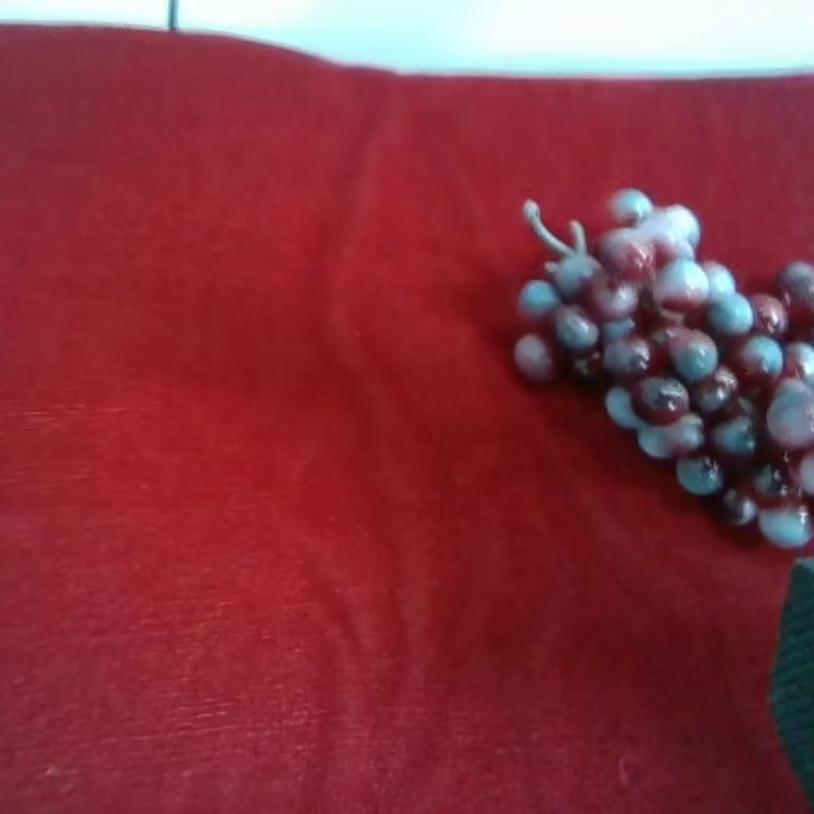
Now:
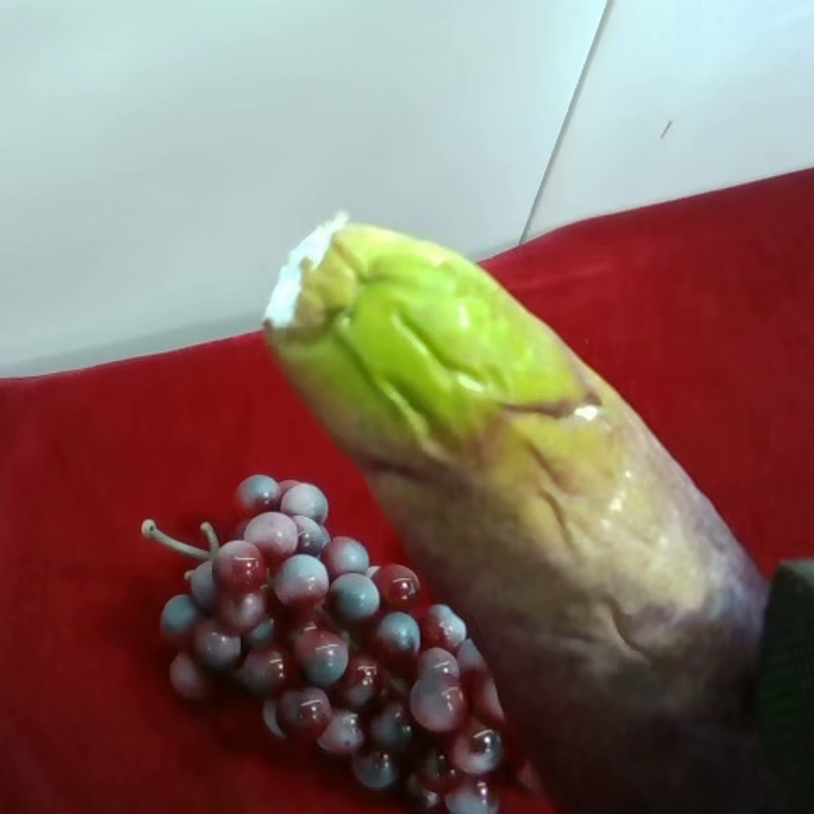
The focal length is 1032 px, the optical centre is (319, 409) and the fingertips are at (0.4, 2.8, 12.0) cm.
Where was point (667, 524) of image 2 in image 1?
out of view
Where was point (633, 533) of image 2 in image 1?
out of view
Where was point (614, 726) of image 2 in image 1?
out of view
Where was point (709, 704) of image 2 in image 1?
out of view
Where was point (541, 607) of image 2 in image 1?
out of view
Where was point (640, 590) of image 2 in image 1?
out of view
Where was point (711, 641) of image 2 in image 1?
out of view
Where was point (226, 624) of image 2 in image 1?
[593, 311]
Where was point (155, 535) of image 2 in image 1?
[533, 219]
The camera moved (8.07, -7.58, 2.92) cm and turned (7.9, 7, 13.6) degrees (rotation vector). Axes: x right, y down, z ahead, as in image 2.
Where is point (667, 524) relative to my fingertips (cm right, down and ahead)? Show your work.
In image 1: out of view, so can't triangulate
Depth ≈ 12.1 cm
Right of the camera = (x - centre x) * depth / focal length = (667 - 319) * 12.1 / 1032 = 4.1 cm
Down from the camera = (y - centre y) * depth / focal length = (524 - 409) * 12.1 / 1032 = 1.3 cm
Offset = (right, down, depth) - fingertips = (4.1, 1.3, 12.1) - (0.4, 2.8, 12.0) = (3.7, -1.5, 0.1) cm
Is that point where the fingertips would close? maybe
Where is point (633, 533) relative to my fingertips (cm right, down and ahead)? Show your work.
In image 1: out of view, so can't triangulate
Depth ≈ 11.9 cm
Right of the camera = (x - centre x) * depth / focal length = (633 - 319) * 11.9 / 1032 = 3.6 cm
Down from the camera = (y - centre y) * depth / focal length = (533 - 409) * 11.9 / 1032 = 1.4 cm
Offset = (right, down, depth) - fingertips = (3.6, 1.4, 11.9) - (0.4, 2.8, 12.0) = (3.2, -1.4, -0.1) cm
Is that point where the fingertips would close? maybe
